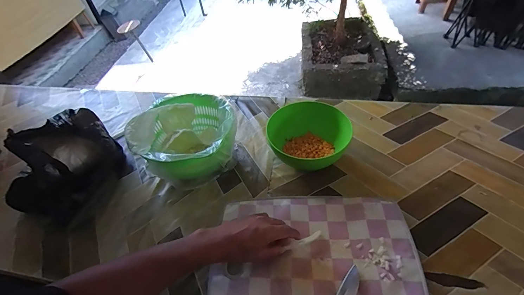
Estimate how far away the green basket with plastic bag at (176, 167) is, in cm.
62.4
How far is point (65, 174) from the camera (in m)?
0.49
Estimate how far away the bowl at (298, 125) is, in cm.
62.6
